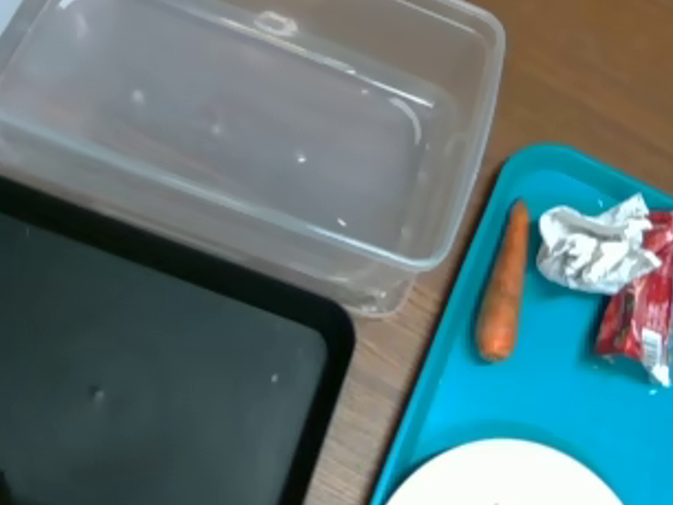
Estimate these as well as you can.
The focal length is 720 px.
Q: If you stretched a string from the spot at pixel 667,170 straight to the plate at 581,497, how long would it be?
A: 27.4 centimetres
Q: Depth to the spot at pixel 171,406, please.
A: 43.3 centimetres
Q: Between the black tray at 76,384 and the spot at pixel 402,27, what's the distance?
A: 30.7 centimetres
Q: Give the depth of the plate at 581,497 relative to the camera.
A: 45.0 centimetres
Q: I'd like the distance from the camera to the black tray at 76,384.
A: 42.8 centimetres
